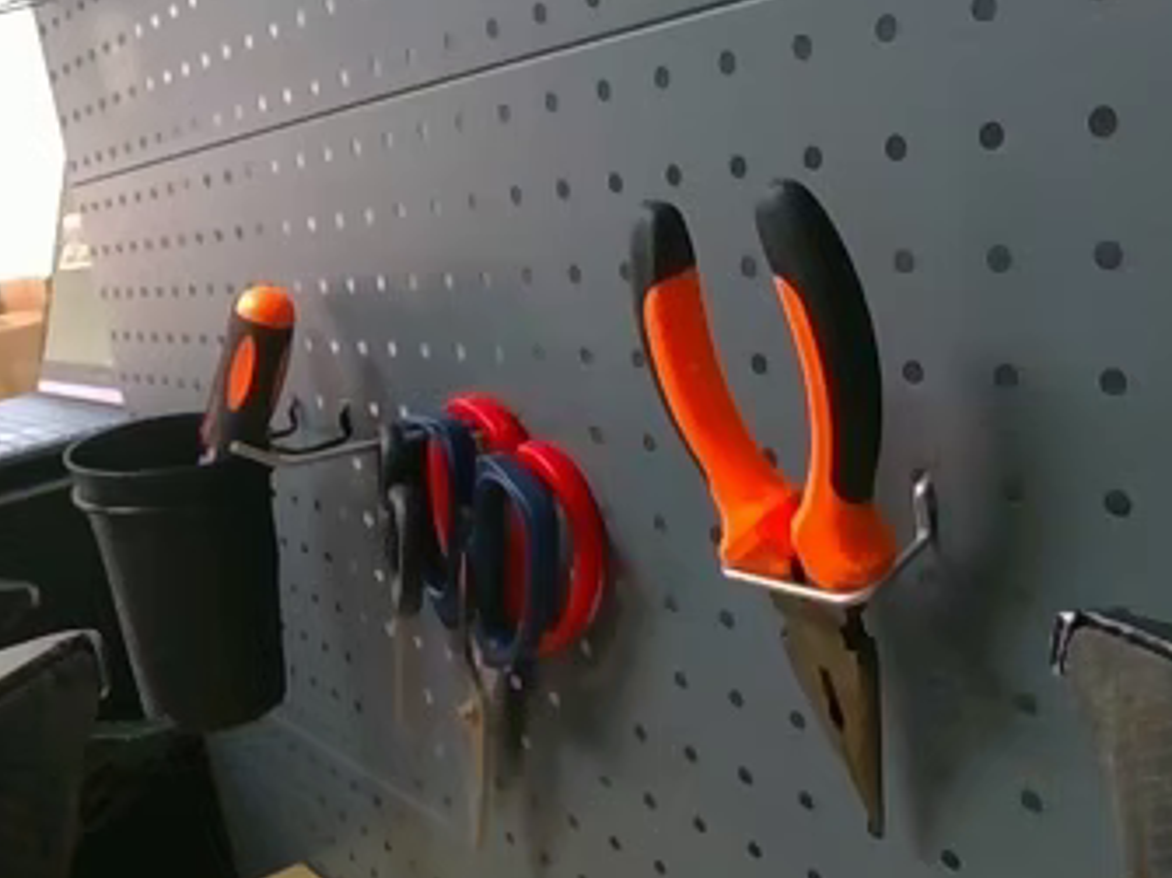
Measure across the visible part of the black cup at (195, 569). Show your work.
Physical size: about 6.5 cm
Edge pixels: (115, 597), (274, 542)
Size in the image = sqrt((274 - 115)^2 + (597 - 542)^2) = 168 px
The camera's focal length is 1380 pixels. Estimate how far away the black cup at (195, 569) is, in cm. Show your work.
Depth = focal length * physical size / size in the image = 1380 * 6.5 / 168 = 53.4 cm
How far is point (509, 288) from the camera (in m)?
0.406
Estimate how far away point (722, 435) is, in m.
0.301
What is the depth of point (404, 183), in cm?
44.1
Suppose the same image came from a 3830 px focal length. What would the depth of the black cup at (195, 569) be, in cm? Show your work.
Depth = focal length * physical size / size in the image = 3830 * 6.5 / 168 = 148.2 cm
